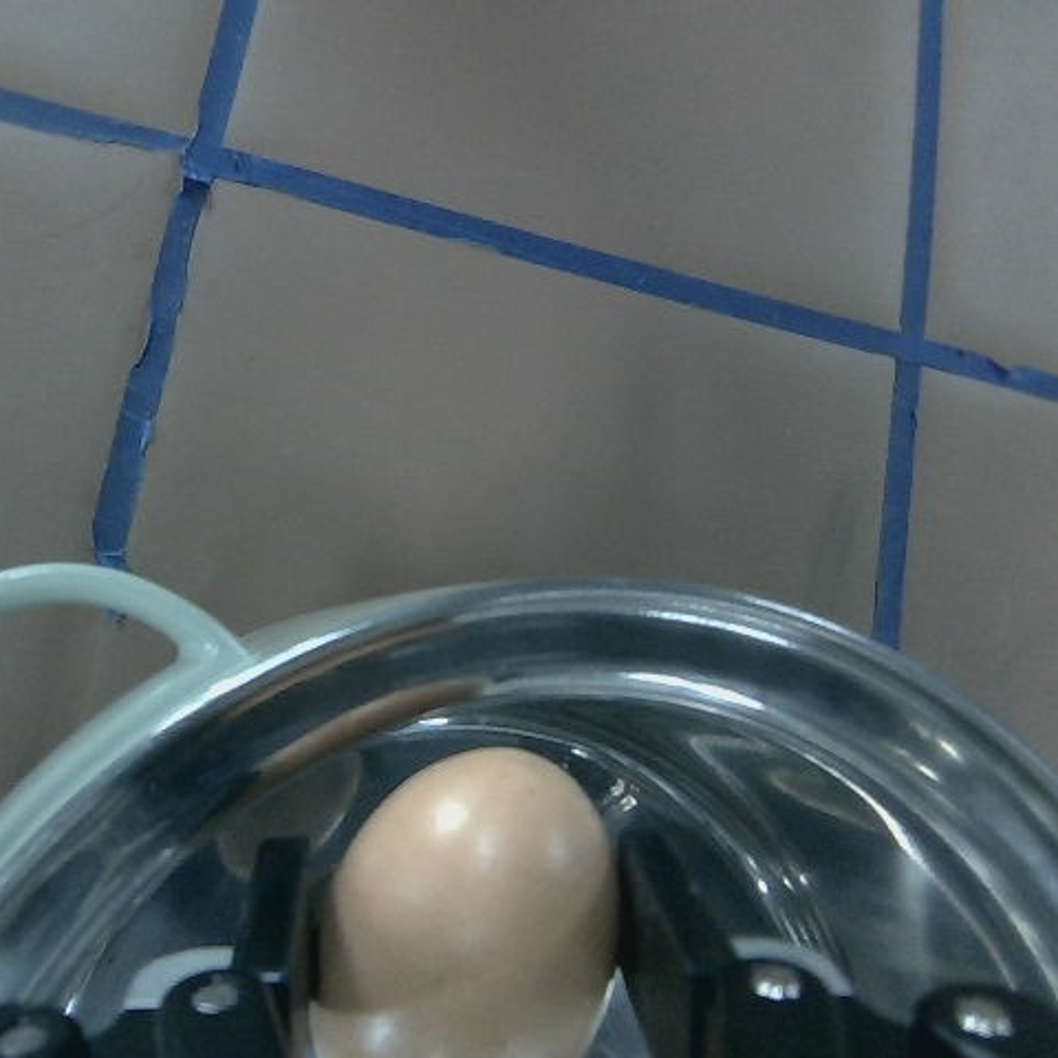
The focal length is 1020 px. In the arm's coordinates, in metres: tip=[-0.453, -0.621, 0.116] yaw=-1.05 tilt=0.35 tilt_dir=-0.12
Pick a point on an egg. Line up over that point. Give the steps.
Egg: pixel (468, 920)
Going straight down, the gripper lands at: (461, 898)
Error right in the picture ≈ -0.004 m
Error up in the picture ≈ 0.000 m
Picture right, in the arm's axes = (cos(yaw), sin(yaw)) = (cos(-1.05), sin(-1.05)) = (0.498, -0.867)
Picture up, in the arm's axes = (-sin(yaw), cos(yaw)) = (0.867, 0.498)
Move = error right × picture right + error up × picture up = -0.004 × (0.498, -0.867) + 0.000 × (0.867, 0.498) = (-0.002, 0.003) m
New position = tip + move = (-0.453, -0.621) + (-0.002, 0.003) = (-0.455, -0.618) m
Length of the move = √((-0.002)² + 0.003²) = 0.004 m
Lined up already (within 0.02 m)? 0.004 < 0.02, so yes
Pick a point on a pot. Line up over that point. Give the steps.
Pot: pixel (889, 836)
Going straight down, the gripper lands at: (461, 898)
Error right in the picture ≈ 0.095 m
Error up in the picture ≈ 0.003 m
Picture right, in the arm's axes = (cos(yaw), sin(yaw)) = (cos(-1.05), sin(-1.05)) = (0.498, -0.867)
Picture up, in the arm's axes = (-sin(yaw), cos(yaw)) = (0.867, 0.498)
Move = error right × picture right + error up × picture up = 0.095 × (0.498, -0.867) + 0.003 × (0.867, 0.498) = (0.050, -0.081) m
New position = tip + move = (-0.453, -0.621) + (0.050, -0.081) = (-0.403, -0.702) m
Length of the move = √(0.050² + (-0.081)²) = 0.095 m
Lined up already (within 0.02 m)? 0.095 ≥ 0.02, so no
